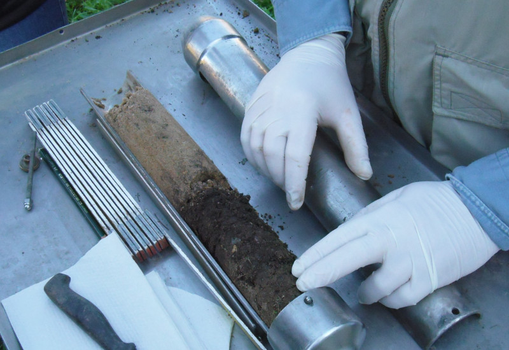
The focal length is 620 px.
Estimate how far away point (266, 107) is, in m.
0.654
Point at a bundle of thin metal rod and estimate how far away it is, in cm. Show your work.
Position in the image: (96, 182)
Opposite edges: (34, 107), (154, 252)
Apparent size = √((154 - 34)² + (252 - 107)²) = 188 px
Real size ≈ 20.8 cm
Depth = focal length × real size / apparent size = 620 × 20.8 / 188 = 68.6 cm
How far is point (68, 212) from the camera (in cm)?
68.1
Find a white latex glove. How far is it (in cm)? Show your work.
Position in the image: (401, 246)
Opposite edges: (292, 271), (481, 227)
Apparent size = √((481 - 292)² + (271 - 227)²) = 194 px
Real size ≈ 18.3 cm
Depth = focal length × real size / apparent size = 620 × 18.3 / 194 = 58.5 cm
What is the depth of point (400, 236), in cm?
57.7
